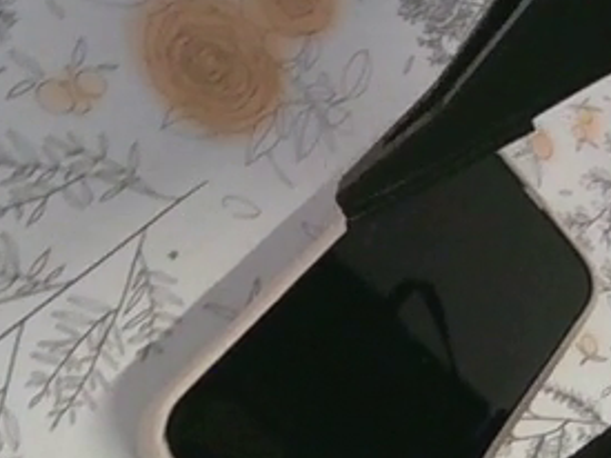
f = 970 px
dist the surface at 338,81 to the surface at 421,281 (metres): 0.068
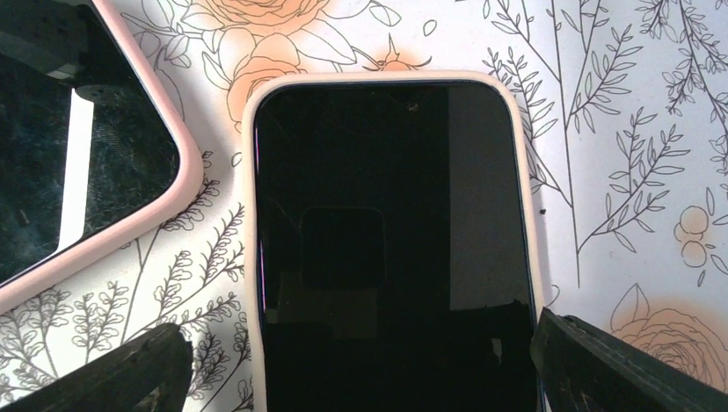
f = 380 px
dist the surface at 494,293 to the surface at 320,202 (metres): 0.053
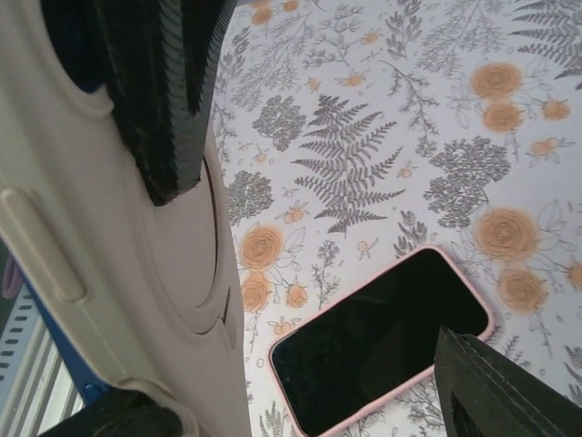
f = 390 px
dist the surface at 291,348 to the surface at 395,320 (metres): 0.080
